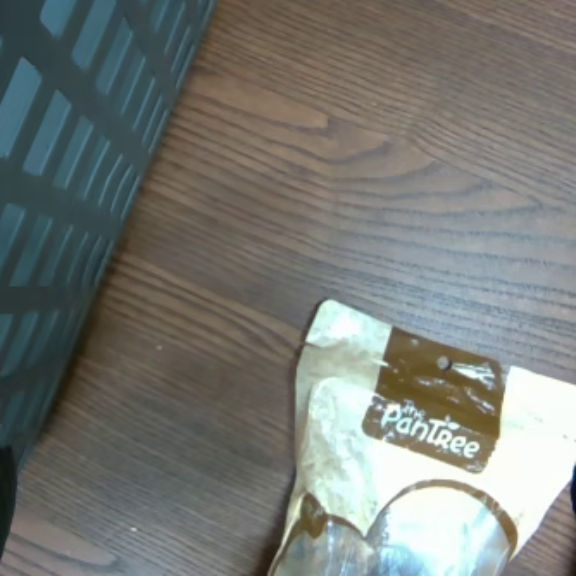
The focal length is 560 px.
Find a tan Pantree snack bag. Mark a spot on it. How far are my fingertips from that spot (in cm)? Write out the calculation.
Where the fingertips would meet: pixel (269, 465), depth ≈ 9.5 cm
Tan Pantree snack bag: pixel (435, 445), depth ≈ 29.9 cm
Ahead = object depth − fingertip depth = 29.9 − 9.5 = 20.4 cm
Right of the fingertips ≈ 8.7 cm
Down from the fingertips ≈ 6.2 cm
Straight-line distance = √(ahead² + right² + down²) = √(20.4² + 8.7² + 6.2²) = 23.0 cm
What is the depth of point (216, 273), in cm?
32.9
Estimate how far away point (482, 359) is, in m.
0.317
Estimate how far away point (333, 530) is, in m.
0.285
